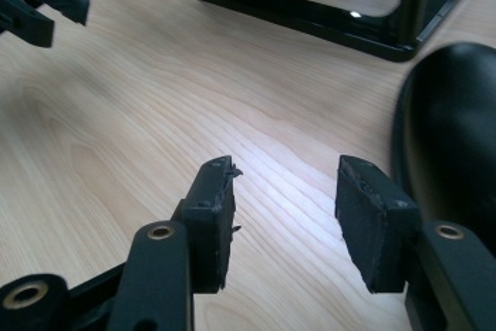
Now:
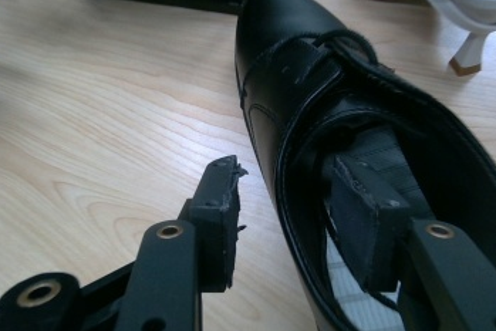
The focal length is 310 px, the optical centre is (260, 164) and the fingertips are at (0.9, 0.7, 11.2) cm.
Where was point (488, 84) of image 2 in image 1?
out of view
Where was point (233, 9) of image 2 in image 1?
[381, 50]
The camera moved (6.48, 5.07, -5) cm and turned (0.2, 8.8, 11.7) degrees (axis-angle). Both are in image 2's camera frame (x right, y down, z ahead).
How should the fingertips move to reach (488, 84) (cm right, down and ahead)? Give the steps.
Match in image 1: out of view, so can't triangulate
Estimated depth ≈ 21.2 cm
Right of the camera = (x - centre x) * depth / focal length = (488 - 260) * 21.2 / 310 = 15.6 cm
Down from the camera = (y - centre y) * depth / focal length = (84 - 164) * 21.2 / 310 = -5.5 cm
From the fingertips = (right, down, depth) - fingertips = (15.6, -5.5, 21.2) - (0.9, 0.7, 11.2) = (14.7, -6.2, 10.0) cm
Between the fingers? no
